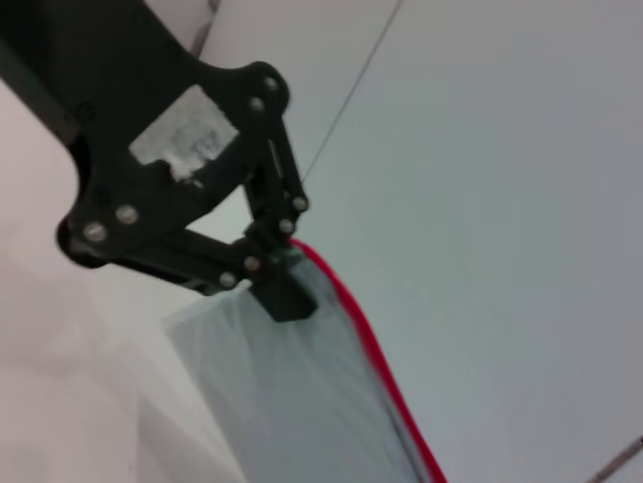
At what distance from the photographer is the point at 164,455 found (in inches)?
9.82

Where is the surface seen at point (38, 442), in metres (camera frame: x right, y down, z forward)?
(-0.109, 0.075, 0.232)

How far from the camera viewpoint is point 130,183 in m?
0.112

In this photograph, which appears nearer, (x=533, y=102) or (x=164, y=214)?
(x=164, y=214)

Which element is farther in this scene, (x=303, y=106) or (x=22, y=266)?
(x=303, y=106)

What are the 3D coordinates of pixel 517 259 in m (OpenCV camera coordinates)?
(0.091, 0.008, 0.291)

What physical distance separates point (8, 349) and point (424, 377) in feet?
0.661

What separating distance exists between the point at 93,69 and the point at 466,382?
251 mm

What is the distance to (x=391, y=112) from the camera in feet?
1.208

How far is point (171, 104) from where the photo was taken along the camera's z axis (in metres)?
0.117

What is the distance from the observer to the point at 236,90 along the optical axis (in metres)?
0.124

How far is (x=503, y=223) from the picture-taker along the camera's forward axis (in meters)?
0.299

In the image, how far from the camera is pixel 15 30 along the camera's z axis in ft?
0.337

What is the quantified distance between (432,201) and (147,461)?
0.193m

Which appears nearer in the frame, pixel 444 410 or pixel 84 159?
pixel 84 159

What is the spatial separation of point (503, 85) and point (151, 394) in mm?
221

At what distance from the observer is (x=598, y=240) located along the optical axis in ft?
0.858
